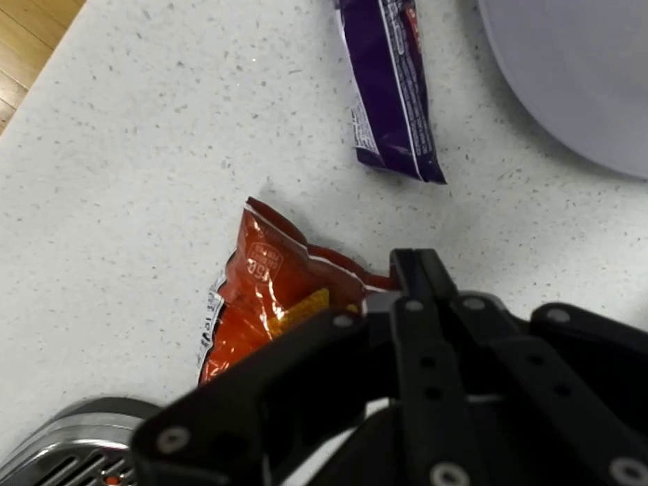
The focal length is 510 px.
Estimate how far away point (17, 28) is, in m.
1.061
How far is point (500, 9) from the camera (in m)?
0.221
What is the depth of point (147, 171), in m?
0.276
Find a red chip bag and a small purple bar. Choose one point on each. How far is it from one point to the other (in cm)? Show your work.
Red chip bag: at (288, 278), depth ≈ 25.4 cm
Small purple bar: at (375, 5), depth ≈ 20.1 cm
Offset across the image ≈ 11.9 cm
Depth offset = 25.4 − 20.1 = 5.3 cm
Straight-line distance = √(offset across the image² + depth offset²) = √(11.9² + 5.3²) = 13.0 cm
